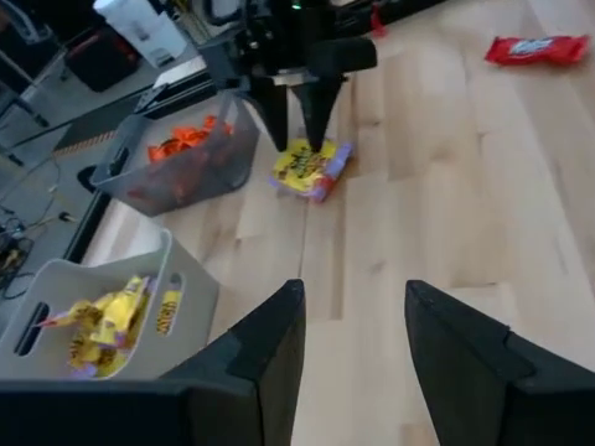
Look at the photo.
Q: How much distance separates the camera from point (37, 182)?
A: around 335.3 cm
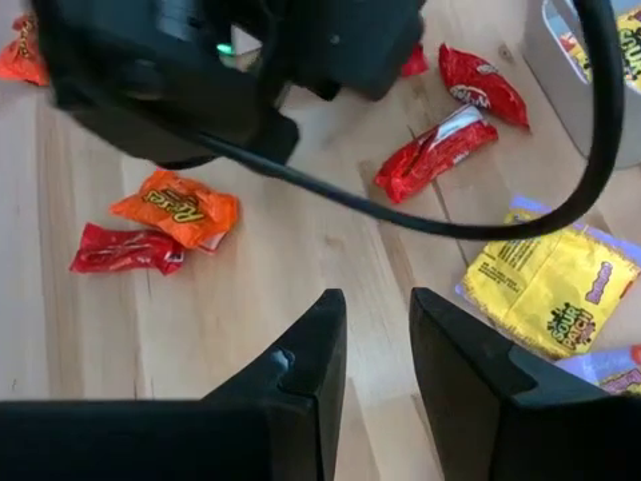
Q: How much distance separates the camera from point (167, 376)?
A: around 28.9 cm
